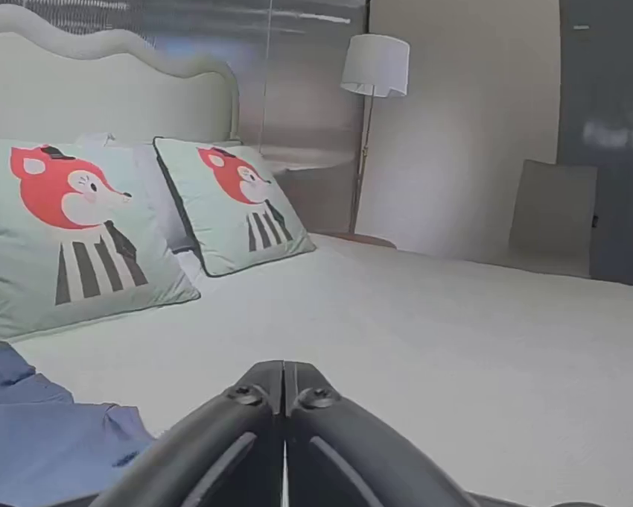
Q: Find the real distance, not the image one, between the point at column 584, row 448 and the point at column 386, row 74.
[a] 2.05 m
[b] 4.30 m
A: a
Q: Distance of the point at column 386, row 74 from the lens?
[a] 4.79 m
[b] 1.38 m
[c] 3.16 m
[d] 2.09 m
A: d
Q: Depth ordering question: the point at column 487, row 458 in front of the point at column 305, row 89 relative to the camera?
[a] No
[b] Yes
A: b
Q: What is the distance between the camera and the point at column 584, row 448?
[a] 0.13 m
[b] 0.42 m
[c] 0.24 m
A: b
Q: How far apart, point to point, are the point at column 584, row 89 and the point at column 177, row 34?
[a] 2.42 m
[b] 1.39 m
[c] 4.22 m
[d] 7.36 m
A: a
